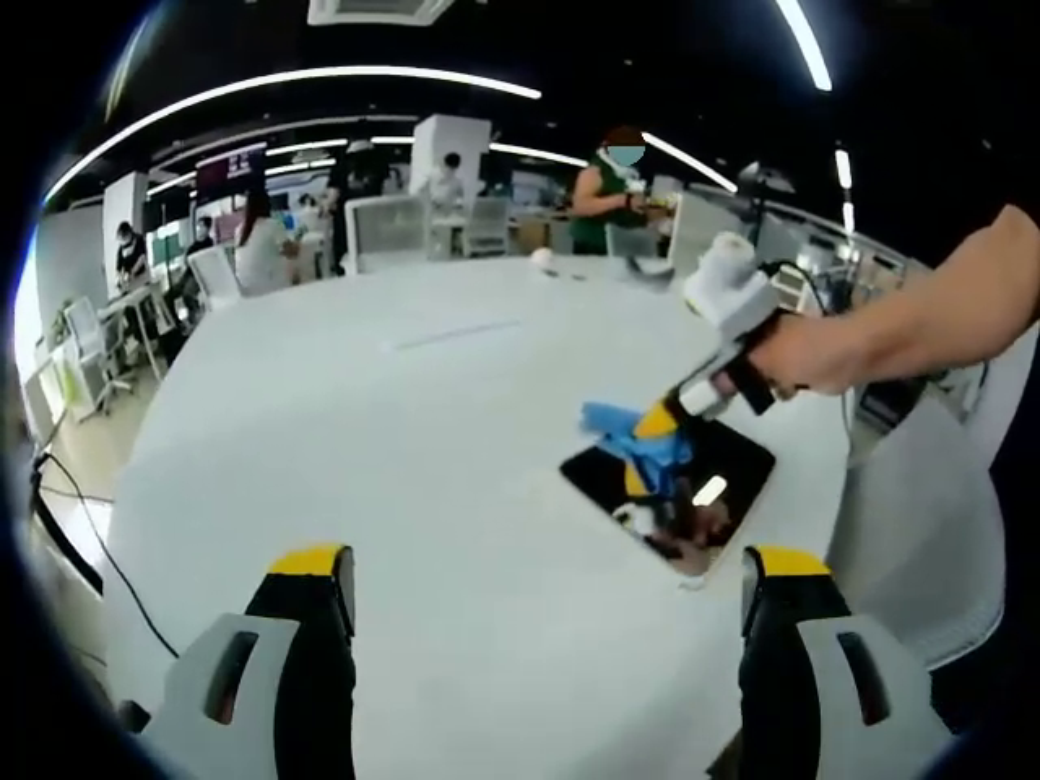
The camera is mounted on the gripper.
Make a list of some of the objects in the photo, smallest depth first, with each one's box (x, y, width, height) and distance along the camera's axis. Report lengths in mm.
- black tablet: [561, 421, 214, 154]; 318 mm
- white desk: [106, 258, 742, 522]; 357 mm
- white chair: [668, 193, 73, 82]; 1202 mm
- white chair: [343, 195, 88, 80]; 1463 mm
- white chair: [606, 223, 52, 37]; 1639 mm
- white desk: [431, 213, 37, 16]; 2672 mm
- white chair: [462, 197, 47, 60]; 2875 mm

